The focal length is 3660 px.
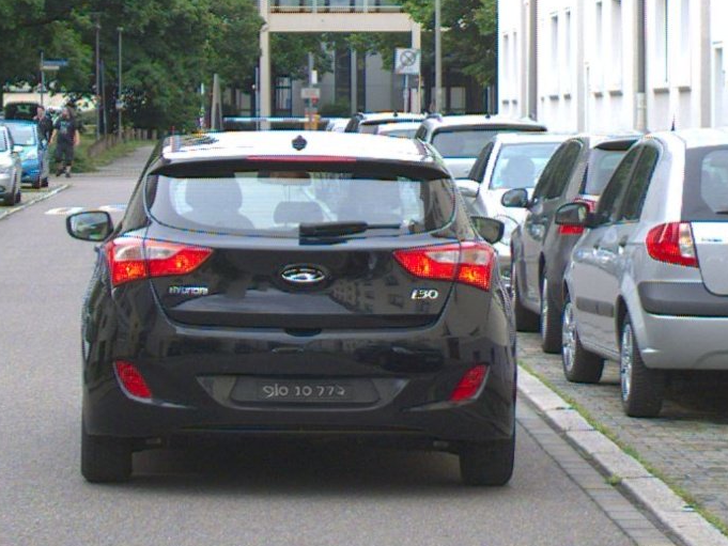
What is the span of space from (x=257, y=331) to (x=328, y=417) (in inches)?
17.0

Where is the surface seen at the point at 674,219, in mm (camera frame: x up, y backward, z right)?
(270, -18434, 1557)

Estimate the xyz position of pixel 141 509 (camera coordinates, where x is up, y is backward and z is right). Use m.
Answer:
(-0.93, -14.53, -0.88)

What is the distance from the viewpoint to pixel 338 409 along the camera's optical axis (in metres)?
14.2

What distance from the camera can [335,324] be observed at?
14167 millimetres

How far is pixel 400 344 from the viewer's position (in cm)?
1412

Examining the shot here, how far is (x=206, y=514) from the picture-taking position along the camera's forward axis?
47.4 ft

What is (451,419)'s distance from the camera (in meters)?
14.2

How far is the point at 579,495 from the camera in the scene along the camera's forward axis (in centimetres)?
1545

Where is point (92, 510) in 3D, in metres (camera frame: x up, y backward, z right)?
(-0.93, -14.50, -1.07)

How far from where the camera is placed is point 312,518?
558 inches

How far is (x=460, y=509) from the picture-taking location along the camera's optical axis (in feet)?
48.1

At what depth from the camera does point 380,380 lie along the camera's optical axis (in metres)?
14.2

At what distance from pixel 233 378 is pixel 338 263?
604 mm
